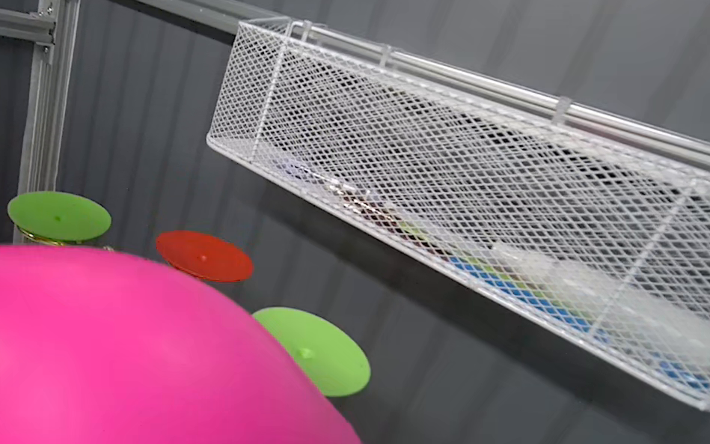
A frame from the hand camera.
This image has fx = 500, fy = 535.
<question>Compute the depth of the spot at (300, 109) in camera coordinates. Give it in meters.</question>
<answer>0.419 meters</answer>
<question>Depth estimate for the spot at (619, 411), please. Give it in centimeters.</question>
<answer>48.1 centimeters</answer>
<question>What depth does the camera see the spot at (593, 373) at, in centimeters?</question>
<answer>48.5 centimeters</answer>
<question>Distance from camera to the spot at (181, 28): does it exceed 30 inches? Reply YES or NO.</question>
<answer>NO</answer>
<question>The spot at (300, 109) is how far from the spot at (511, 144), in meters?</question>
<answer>0.150 meters</answer>
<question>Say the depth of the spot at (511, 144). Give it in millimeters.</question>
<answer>400 millimeters</answer>
